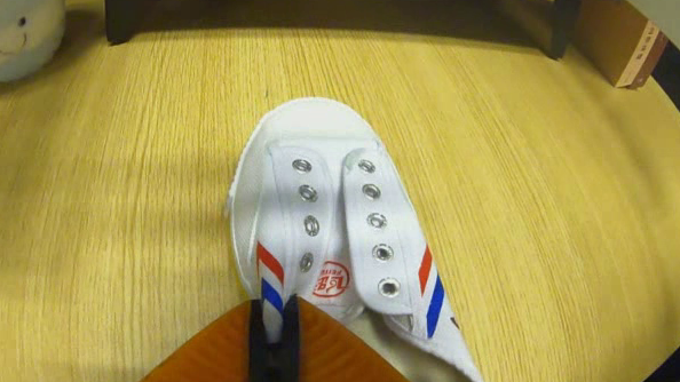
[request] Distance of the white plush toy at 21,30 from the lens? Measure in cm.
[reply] 16.4 cm.
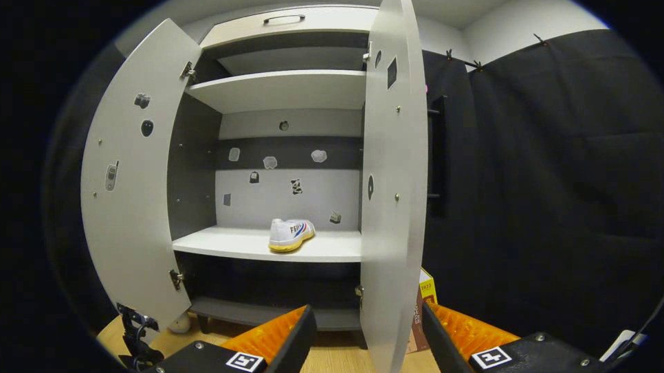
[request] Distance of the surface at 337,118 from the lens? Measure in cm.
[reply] 74.7 cm.
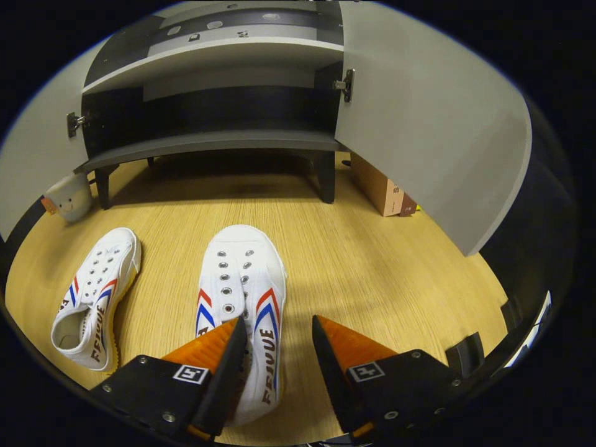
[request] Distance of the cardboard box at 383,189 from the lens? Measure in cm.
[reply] 34.8 cm.
